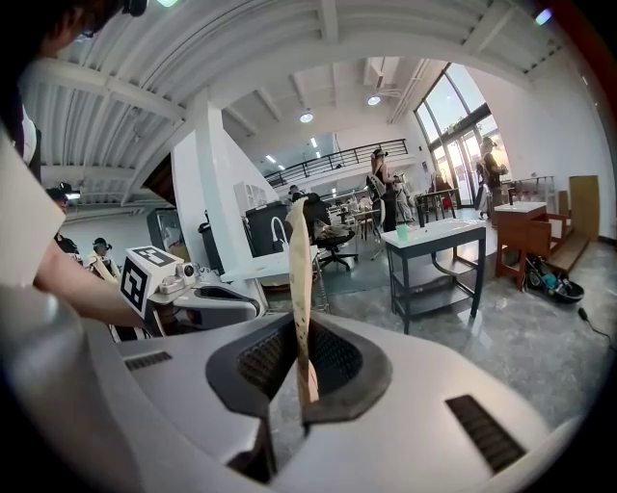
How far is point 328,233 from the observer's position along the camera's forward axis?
1983 mm

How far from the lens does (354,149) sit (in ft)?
18.987

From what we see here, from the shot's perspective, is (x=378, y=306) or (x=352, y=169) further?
(x=352, y=169)

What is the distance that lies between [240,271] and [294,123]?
6951mm

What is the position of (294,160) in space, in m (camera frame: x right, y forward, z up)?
(-0.623, 6.331, 3.907)

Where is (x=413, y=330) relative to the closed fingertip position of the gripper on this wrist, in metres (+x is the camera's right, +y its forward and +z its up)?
(0.876, 0.833, -0.674)

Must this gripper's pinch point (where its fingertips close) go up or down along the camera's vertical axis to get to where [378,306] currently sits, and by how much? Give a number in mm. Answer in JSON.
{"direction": "down", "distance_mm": 577}

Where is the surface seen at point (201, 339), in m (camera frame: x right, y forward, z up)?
(-0.062, 0.065, -0.056)

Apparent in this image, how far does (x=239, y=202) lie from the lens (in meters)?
2.831

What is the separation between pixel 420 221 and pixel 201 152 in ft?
6.988

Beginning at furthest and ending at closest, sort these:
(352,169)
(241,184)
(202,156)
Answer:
(352,169), (241,184), (202,156)

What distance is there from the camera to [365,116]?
515.6 centimetres

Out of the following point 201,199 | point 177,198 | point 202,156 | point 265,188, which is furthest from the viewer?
point 265,188

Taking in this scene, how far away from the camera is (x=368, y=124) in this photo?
211.05 inches

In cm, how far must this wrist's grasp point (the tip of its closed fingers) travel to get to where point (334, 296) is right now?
136.5

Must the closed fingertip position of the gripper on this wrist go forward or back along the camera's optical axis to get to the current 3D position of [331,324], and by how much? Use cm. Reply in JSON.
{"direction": "back", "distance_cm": 2.2}

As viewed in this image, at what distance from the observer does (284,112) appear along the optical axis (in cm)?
509.5

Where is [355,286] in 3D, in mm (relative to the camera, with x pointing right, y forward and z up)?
(487, 1419, -448)

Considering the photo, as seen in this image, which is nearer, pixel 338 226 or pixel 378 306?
pixel 378 306

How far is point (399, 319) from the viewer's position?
114.2 centimetres

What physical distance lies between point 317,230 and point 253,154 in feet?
19.912

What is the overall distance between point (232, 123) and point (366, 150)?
6040mm

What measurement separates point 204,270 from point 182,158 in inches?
68.71

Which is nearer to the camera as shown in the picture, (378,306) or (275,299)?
(378,306)

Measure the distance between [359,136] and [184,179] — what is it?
6.993m

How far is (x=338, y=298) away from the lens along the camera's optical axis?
1.354m

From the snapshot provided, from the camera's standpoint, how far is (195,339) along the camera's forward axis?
0.205 feet
